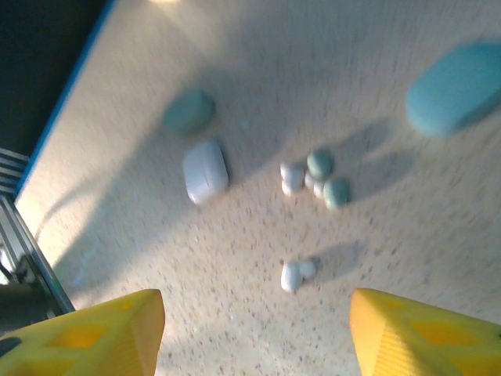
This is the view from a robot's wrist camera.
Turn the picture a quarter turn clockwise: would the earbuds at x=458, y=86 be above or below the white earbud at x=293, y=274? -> below
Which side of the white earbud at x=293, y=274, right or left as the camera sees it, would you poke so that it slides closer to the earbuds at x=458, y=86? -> left
